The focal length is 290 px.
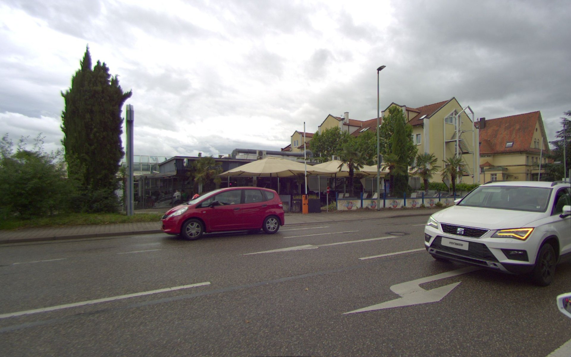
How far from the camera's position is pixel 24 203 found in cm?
1061

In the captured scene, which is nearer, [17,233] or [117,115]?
[17,233]

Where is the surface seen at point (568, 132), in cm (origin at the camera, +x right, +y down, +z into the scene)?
(4831, -790, 5044)

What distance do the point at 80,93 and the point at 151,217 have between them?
20.6ft

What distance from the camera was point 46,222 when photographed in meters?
10.1

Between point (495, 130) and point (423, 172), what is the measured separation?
2103 inches

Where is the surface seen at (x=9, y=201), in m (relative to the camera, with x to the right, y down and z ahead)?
(-9.47, 0.70, 9.97)

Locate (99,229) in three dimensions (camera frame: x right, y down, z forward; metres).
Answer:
(-5.95, 1.48, 9.24)

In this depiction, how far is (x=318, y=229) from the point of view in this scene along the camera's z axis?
985 cm

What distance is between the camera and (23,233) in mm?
8491

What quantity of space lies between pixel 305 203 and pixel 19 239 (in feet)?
39.2

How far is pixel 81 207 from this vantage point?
12.1 meters

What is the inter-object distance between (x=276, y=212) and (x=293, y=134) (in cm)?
6024

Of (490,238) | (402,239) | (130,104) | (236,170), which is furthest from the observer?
(236,170)

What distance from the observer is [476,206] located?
5.38 meters

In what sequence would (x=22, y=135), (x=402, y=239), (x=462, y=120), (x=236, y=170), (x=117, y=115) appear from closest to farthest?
(x=402, y=239) → (x=22, y=135) → (x=117, y=115) → (x=236, y=170) → (x=462, y=120)

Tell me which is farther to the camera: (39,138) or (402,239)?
(39,138)

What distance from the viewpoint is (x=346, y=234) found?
28.4 ft

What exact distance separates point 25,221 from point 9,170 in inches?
67.6

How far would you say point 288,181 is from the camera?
1153 inches

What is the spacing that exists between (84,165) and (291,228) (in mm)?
9686

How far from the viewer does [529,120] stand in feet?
191

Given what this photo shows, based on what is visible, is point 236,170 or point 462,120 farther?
point 462,120
